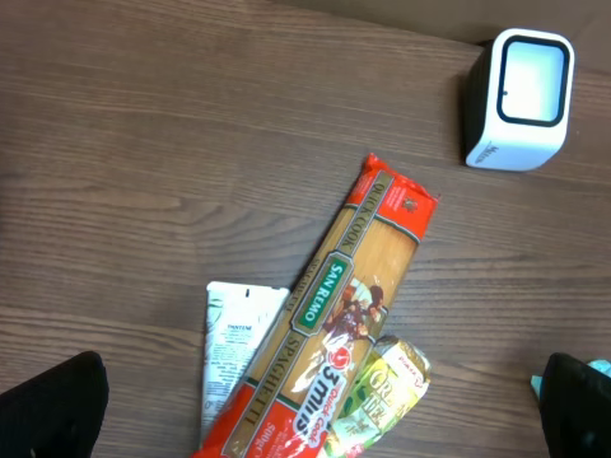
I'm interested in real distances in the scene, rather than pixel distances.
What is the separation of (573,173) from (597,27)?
0.538 feet

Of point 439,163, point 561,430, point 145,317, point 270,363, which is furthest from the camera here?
point 439,163

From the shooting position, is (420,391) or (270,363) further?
(420,391)

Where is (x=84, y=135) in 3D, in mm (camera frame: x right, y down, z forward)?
(-218, -93, 414)

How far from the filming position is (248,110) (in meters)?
0.441

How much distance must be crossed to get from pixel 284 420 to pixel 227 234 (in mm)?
181

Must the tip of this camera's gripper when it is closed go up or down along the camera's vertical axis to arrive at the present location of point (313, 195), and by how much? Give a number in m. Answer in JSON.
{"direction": "up", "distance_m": 0.068}

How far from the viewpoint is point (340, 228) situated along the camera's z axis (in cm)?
38.3

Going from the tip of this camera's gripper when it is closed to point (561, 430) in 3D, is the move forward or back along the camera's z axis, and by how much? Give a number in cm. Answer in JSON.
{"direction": "back", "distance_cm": 1.7}

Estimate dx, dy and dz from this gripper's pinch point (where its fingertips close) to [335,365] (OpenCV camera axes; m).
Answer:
(0.021, 0.072, 0.223)

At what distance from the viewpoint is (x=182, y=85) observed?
0.440 meters

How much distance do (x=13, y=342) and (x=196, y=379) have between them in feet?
0.521

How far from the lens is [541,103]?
0.402 m

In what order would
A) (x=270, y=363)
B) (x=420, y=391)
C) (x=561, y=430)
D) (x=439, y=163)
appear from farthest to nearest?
(x=439, y=163) → (x=420, y=391) → (x=270, y=363) → (x=561, y=430)

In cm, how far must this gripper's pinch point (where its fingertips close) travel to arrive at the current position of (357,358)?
24.5

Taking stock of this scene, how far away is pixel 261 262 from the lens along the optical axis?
1.314 ft

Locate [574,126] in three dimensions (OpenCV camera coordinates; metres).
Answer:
(0.326, -0.124, 0.486)

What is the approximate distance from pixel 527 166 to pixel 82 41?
0.496 metres

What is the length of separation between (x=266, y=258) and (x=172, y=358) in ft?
0.401

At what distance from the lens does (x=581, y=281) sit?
434mm

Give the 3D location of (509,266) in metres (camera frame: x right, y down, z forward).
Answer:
(0.216, 0.040, 0.429)

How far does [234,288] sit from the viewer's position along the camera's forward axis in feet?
1.250

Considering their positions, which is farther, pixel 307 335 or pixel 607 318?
pixel 607 318

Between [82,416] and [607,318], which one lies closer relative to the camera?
[82,416]

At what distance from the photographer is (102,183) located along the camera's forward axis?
40.3 centimetres

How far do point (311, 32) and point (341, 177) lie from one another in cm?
18.1

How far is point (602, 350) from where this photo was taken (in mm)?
416
